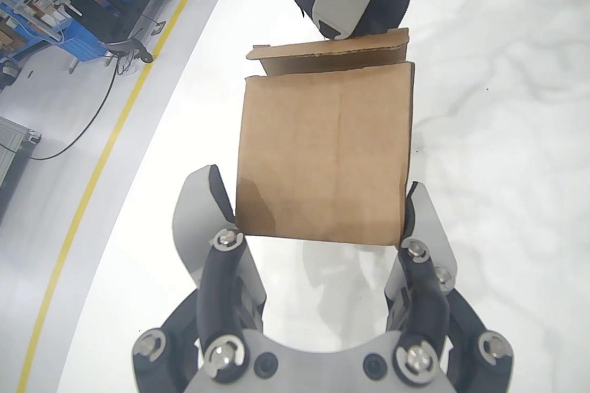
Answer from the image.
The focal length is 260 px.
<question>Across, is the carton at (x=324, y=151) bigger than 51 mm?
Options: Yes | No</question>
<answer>Yes</answer>
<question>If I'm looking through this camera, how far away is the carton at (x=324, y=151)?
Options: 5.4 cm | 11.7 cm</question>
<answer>11.7 cm</answer>
